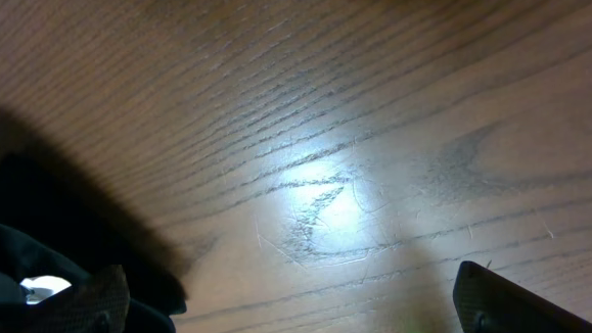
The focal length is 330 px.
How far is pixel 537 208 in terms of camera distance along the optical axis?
172mm

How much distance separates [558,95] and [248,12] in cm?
13.9

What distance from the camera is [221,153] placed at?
6.83 inches

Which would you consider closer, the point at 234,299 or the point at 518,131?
the point at 518,131

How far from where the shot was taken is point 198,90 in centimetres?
15.9

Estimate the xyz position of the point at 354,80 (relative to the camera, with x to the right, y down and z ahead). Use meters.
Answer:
(0.026, -0.039, 0.150)

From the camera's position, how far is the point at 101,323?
0.083 metres

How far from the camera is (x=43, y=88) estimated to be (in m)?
0.165

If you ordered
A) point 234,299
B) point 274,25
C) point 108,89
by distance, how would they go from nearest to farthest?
point 274,25 → point 108,89 → point 234,299

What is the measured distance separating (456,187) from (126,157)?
176 millimetres

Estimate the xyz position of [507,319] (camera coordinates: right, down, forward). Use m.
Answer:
(0.046, 0.033, 0.072)

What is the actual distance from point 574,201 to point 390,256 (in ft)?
0.313

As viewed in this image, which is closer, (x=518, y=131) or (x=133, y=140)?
(x=518, y=131)

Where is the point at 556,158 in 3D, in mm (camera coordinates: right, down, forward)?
(124, -4, 159)

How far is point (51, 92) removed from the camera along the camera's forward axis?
166 mm

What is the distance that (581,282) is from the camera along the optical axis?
19.1 cm

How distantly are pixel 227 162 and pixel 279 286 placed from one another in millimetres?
93

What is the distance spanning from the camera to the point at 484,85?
146 mm

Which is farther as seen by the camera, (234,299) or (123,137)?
(234,299)

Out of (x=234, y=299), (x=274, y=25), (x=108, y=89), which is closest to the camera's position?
(x=274, y=25)

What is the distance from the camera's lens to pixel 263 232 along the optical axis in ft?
0.640

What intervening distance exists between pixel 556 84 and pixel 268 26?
0.126 m

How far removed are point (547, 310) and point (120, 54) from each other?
17.8cm
